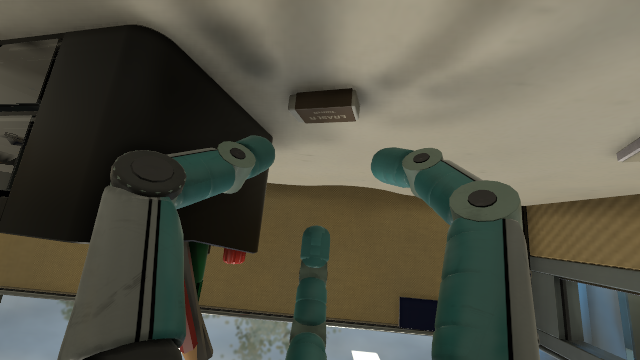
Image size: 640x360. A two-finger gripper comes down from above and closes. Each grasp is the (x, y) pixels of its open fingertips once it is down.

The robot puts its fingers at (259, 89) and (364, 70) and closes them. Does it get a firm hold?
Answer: No

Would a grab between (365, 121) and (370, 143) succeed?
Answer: No

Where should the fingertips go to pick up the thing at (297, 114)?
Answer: [[255, 103], [402, 101]]

